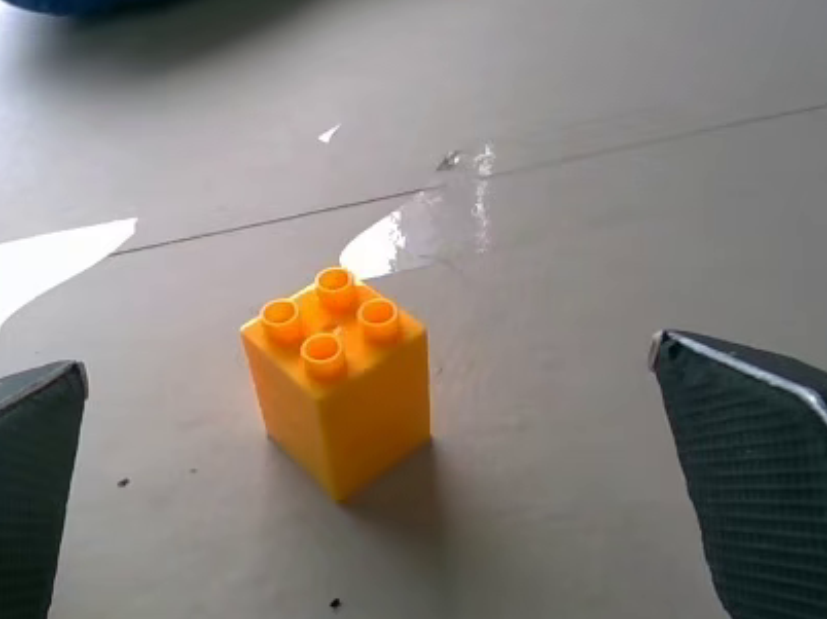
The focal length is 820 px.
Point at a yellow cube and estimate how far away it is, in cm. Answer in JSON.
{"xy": [338, 377], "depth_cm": 17.6}
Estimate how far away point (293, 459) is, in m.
0.206
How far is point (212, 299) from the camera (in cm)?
26.4
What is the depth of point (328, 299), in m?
0.189
